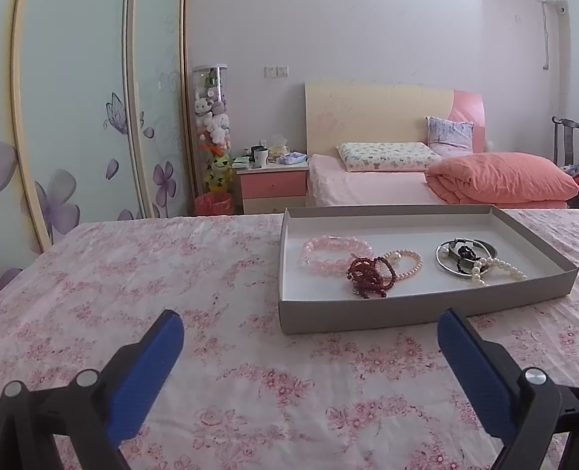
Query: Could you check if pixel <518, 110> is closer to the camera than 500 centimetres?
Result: yes
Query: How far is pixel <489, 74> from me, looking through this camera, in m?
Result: 1.960
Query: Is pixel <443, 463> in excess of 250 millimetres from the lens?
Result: no
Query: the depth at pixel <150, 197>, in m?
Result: 1.546
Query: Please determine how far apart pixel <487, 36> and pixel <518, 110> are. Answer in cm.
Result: 74.6
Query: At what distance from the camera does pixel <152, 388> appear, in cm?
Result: 7.6
